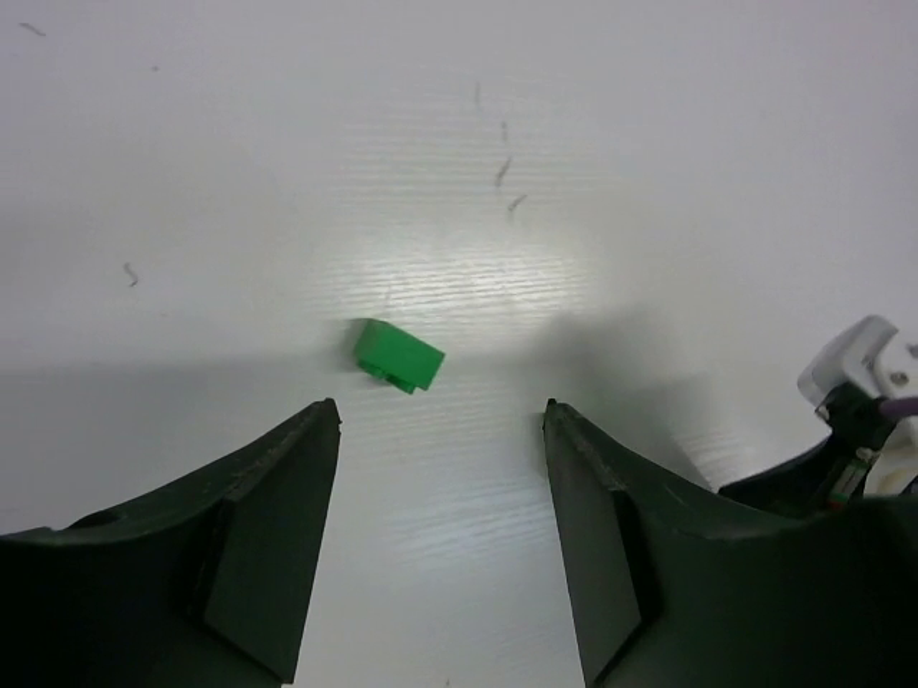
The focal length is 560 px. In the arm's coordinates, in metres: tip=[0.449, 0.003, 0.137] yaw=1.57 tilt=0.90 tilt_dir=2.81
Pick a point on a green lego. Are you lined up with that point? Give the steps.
Green lego: at (390, 354)
Going straight down, the gripper lands at: (349, 375)
Gap right in the image ≈ 0.013 m
Gap up in the image ≈ 0.011 m
Image right, in the arm's axes = (cos(yaw), sin(yaw)) = (cos(1.57), sin(1.57)) = (0.001, 1.000)
Image up, in the arm's axes = (-sin(yaw), cos(yaw)) = (-1.000, 0.001)
Move = gap right × image right + gap up × image up = 0.013 × (0.001, 1.000) + 0.011 × (-1.000, 0.001) = (-0.011, 0.013) m
New position = tip + move = (0.449, 0.003) + (-0.011, 0.013) = (0.438, 0.016) m
Length of the move = √((-0.011)² + 0.013²) = 0.017 m
Lined up (within 0.02 m)? 0.017 < 0.02, so yes
